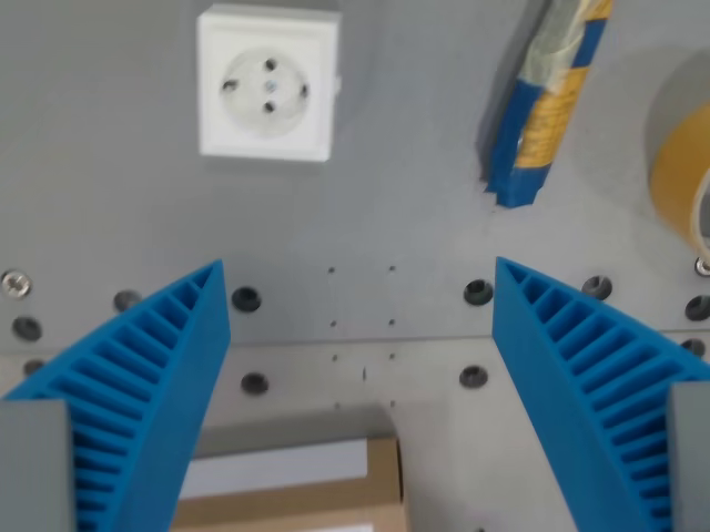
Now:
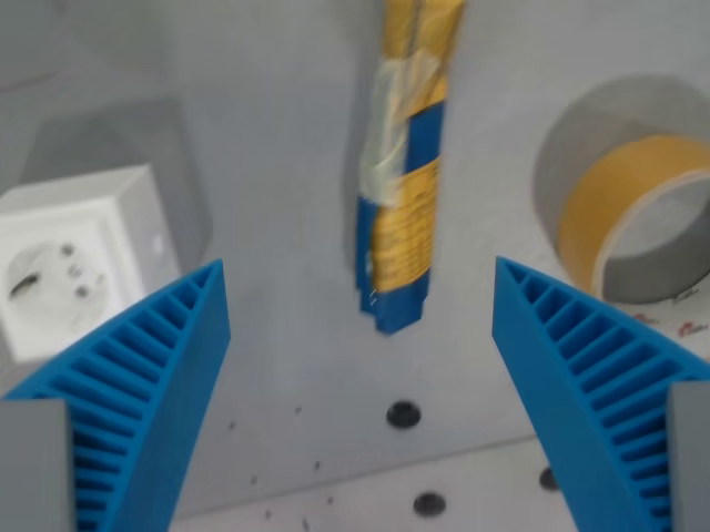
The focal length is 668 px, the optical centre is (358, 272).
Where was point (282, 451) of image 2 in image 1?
[366, 303]
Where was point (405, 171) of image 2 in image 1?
[571, 65]
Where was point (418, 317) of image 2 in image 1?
[531, 202]
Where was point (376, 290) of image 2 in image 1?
[516, 165]
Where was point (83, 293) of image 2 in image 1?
[270, 108]
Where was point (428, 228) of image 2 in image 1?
[565, 125]
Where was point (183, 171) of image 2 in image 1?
[369, 27]
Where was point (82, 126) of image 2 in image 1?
out of view
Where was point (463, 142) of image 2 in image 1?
[607, 61]
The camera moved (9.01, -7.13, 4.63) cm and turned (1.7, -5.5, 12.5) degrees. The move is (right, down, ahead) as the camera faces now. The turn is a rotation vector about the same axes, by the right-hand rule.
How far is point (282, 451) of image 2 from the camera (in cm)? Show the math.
Match in image 1: (366, 303)
Lens distortion: small
Corrected for the turn = (366, 303) rotated by (-1.7, 5.5, -12.5) degrees = (439, 314)
Disparity in x = 439 - 282 = 157 px
Pixels from centre = 439 - 358 = 81 px
Depth = (focal length * move right - pixels from centre * move ahead) / disparity = (668 * 9.01 - 81 * 4.63) / 157 = (6018.68 - 375.03) / 157 = 5643.65 / 157 = 35.9 cm
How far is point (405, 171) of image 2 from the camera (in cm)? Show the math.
Match in image 1: (571, 65)
Lens distortion: small
Corrected for the turn = (571, 65) rotated by (-1.7, 5.5, -12.5) degrees = (591, 31)
Disparity in x = 591 - 405 = 186 px
Pixels from centre = 591 - 358 = 233 px
Depth = (focal length * move right - pixels from centre * move ahead) / disparity = (668 * 9.01 - 233 * 4.63) / 186 = (6018.68 - 1078.79) / 186 = 4939.89 / 186 = 26.6 cm
